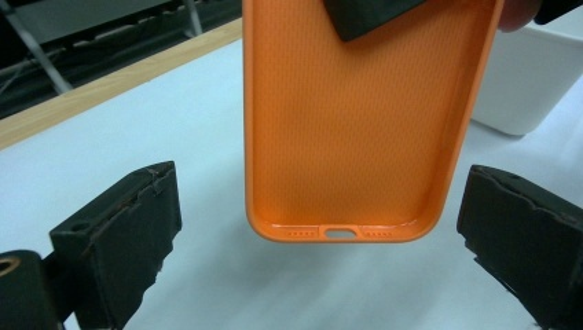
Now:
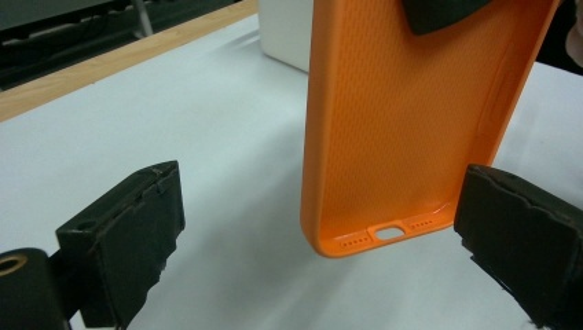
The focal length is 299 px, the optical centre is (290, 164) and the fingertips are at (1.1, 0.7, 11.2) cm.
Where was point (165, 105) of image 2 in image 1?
[212, 101]
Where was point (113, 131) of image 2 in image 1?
[164, 126]
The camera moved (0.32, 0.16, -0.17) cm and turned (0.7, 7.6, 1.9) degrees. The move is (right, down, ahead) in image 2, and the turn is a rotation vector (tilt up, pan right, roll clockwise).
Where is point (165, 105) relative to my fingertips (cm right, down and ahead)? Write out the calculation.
Match in image 1: (212, 101)
Lens distortion: small
Corrected for the turn = (212, 101) rotated by (-0.7, -7.6, -1.9) degrees = (166, 105)
Shift in x = 166 - 165 = 1 px, too small to triangulate
Depth ≈ 30.9 cm
Right of the camera = (x - centre x) · depth / focal length = (165 - 290) · 30.9 / 299 = -12.9 cm
Down from the camera = (y - centre y) · depth / focal length = (105 - 164) · 30.9 / 299 = -6.1 cm
Offset = (right, down, depth) - fingertips = (-12.9, -6.1, 30.9) - (1.1, 0.7, 11.2) = (-14.0, -6.8, 19.7) cm
If I closed now, would that point be between the fingertips? no
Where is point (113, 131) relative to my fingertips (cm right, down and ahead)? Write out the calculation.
Match in image 1: (164, 126)
Lens distortion: small
Corrected for the turn = (164, 126) rotated by (-0.7, -7.6, -1.9) degrees = (113, 132)
Shift in y = 132 - 131 = 1 px, too small to triangulate
Depth ≈ 28.0 cm
Right of the camera ≈ -16.7 cm
Down from the camera ≈ -3.2 cm
Offset = (right, down, depth) - fingertips = (-16.7, -3.2, 28.0) - (1.1, 0.7, 11.2) = (-17.8, -3.9, 16.8) cm
If I closed now, would that point be between the fingertips? no
